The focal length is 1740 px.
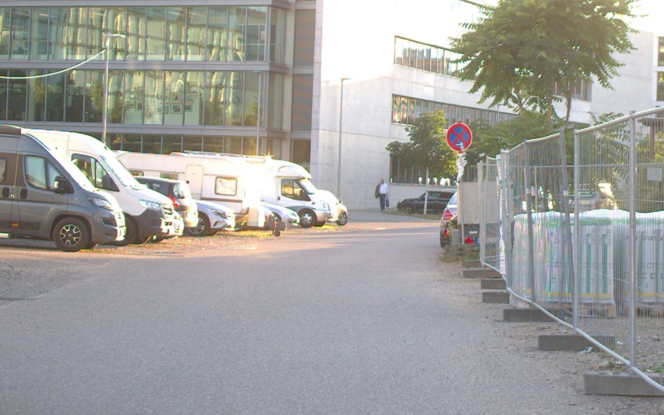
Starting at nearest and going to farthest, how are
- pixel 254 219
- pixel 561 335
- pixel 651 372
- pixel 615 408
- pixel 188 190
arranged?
1. pixel 615 408
2. pixel 651 372
3. pixel 561 335
4. pixel 188 190
5. pixel 254 219

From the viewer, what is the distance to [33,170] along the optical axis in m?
36.7

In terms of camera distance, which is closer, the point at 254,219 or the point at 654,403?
the point at 654,403

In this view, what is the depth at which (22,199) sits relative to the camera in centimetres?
3671

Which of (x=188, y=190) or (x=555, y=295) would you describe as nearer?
(x=555, y=295)

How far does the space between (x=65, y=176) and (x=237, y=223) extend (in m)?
14.5

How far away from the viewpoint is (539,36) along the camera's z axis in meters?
37.1

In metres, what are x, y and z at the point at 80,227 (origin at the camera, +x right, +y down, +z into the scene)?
(-5.28, 0.41, 36.74)

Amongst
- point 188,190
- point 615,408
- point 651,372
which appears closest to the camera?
point 615,408

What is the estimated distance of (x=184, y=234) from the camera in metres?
43.6

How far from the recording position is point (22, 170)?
1447 inches

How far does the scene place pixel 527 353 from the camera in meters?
15.6

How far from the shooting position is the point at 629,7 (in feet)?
122

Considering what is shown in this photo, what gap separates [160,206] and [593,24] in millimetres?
10928

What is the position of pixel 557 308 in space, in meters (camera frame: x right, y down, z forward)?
(2.38, 1.06, 18.31)

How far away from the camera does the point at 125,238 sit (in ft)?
121

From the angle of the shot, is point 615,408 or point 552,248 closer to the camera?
point 615,408

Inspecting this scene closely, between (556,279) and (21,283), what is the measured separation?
8.94 m

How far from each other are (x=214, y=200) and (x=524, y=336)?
34025mm

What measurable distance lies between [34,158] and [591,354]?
2296cm

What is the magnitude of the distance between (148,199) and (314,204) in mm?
28923

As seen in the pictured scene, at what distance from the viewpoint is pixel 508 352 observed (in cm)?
1569

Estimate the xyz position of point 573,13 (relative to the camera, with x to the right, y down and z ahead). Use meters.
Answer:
(5.13, -4.10, 36.96)
